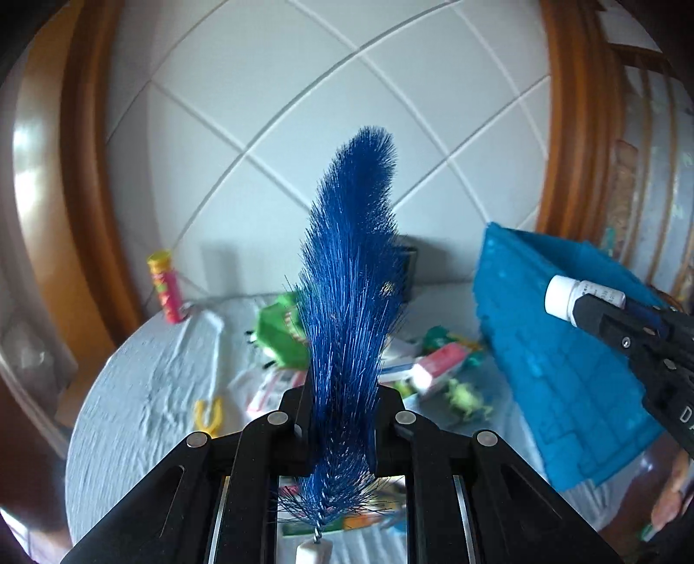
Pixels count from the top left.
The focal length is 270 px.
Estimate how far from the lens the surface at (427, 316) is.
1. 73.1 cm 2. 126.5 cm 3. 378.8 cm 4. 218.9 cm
1
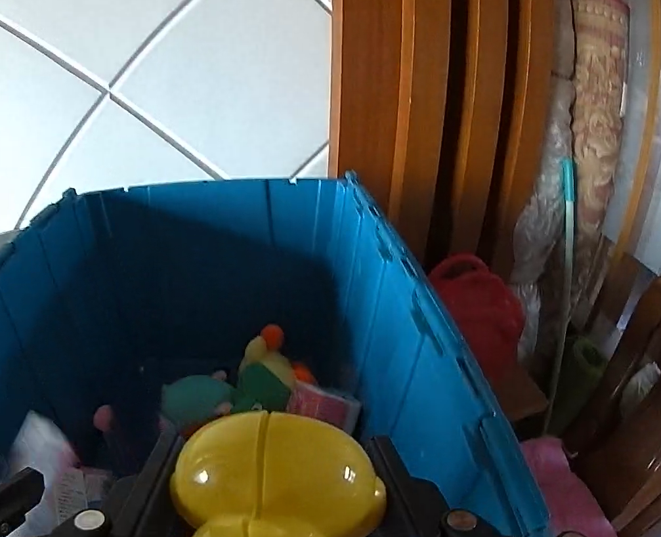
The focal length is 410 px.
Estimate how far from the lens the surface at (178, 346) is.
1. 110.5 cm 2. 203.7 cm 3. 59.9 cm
3
